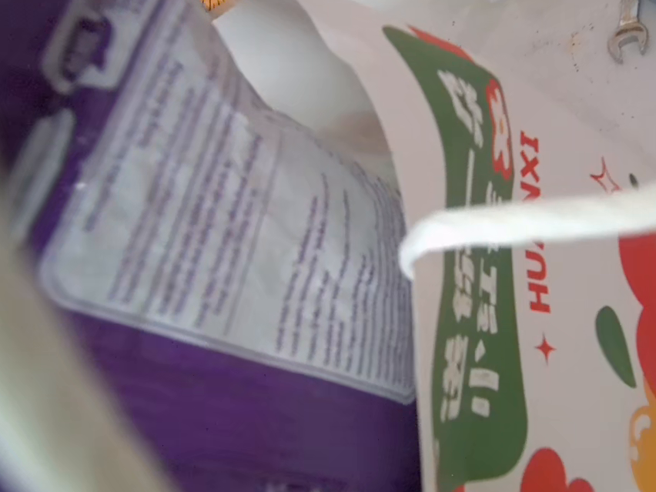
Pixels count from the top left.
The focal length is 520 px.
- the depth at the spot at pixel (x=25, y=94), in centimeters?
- Close to 7.4 centimeters.
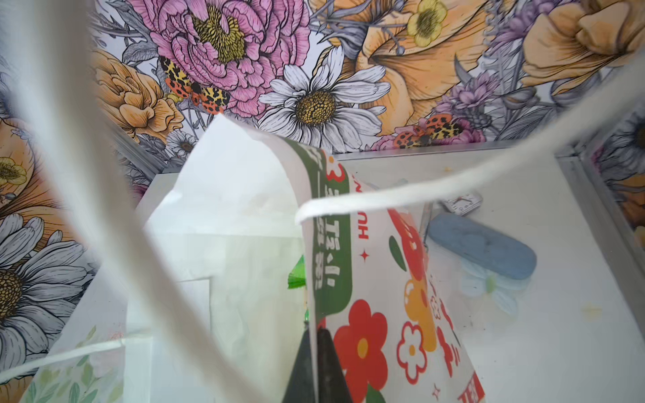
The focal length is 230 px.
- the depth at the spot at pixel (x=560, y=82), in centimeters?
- Close to 42.2 centimeters.
